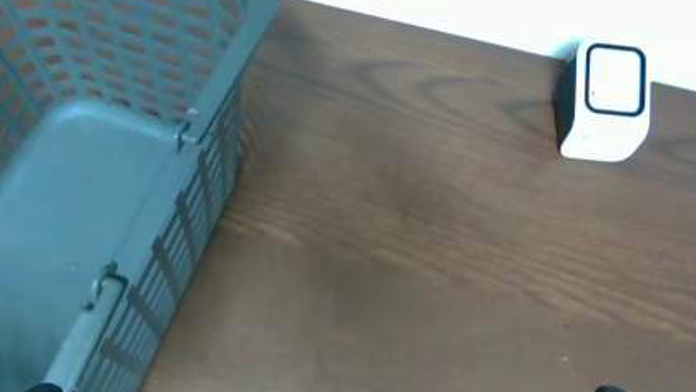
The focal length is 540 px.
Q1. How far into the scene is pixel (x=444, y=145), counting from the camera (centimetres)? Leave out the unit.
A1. 66.8

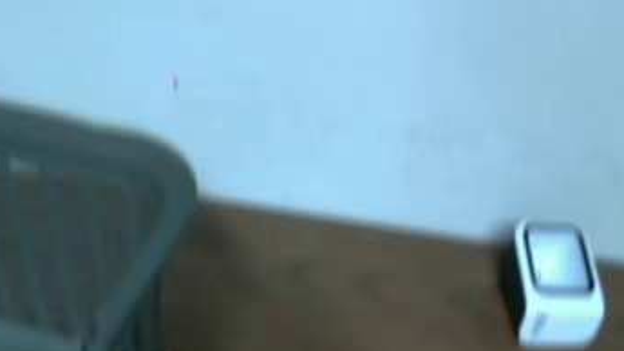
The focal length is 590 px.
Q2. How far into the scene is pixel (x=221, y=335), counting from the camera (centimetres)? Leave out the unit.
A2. 62.5

